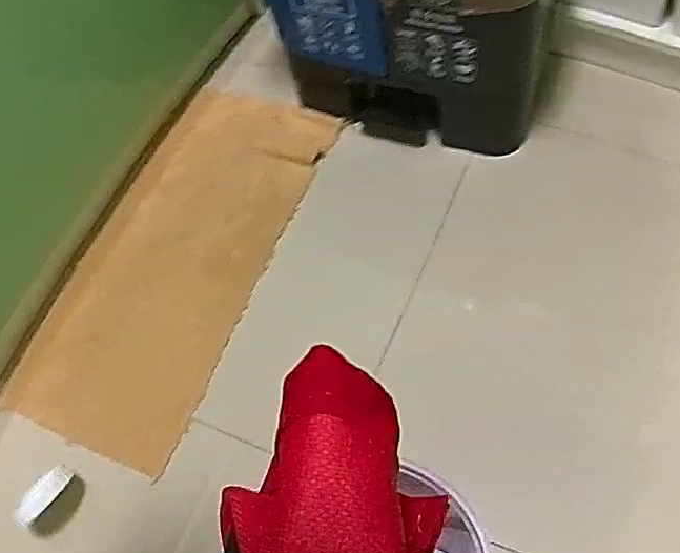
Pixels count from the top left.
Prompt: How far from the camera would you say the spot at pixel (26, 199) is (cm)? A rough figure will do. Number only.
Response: 76

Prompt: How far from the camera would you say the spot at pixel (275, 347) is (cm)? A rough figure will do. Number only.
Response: 78

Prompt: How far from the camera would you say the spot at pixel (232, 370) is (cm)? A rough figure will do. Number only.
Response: 77

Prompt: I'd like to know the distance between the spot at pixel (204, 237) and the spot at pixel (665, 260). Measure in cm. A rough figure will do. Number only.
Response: 62

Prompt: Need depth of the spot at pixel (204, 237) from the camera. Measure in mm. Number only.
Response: 880

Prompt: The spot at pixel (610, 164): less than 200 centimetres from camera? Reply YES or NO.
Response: YES

